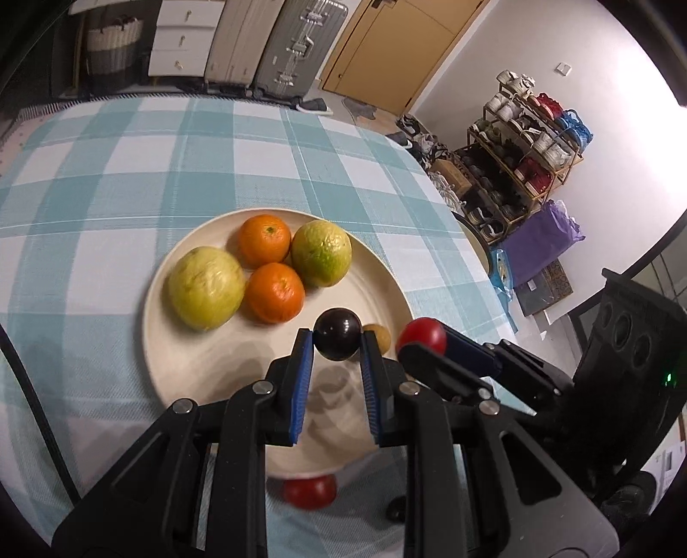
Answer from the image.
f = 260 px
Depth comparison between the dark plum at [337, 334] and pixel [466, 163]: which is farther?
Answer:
My answer is pixel [466, 163].
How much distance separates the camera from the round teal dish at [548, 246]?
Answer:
I don't see the round teal dish anywhere in the frame.
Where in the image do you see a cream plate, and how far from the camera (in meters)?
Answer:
[172, 356], 0.150 m
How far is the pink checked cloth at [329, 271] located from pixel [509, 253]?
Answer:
I don't see the pink checked cloth anywhere in the frame.
